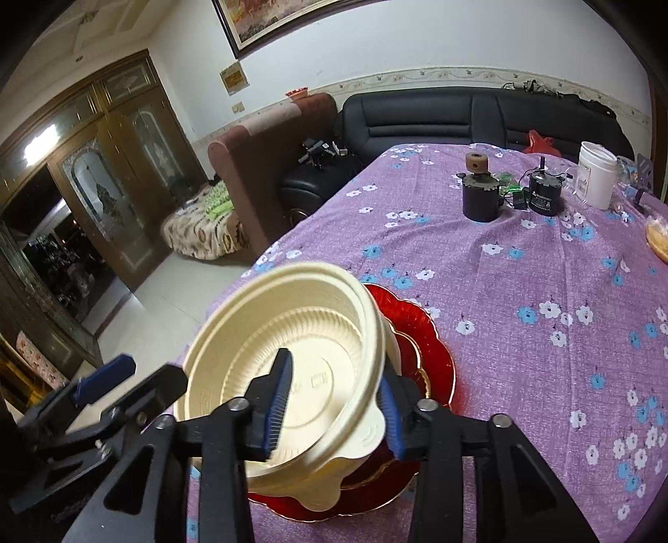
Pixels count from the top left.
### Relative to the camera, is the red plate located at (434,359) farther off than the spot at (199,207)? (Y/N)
N

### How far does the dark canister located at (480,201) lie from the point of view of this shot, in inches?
11.7 inches

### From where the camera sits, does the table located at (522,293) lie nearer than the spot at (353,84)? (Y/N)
Y

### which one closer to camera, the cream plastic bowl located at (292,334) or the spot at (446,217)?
the cream plastic bowl located at (292,334)

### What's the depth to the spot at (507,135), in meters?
0.896 meters

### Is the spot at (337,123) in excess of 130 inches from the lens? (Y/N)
N

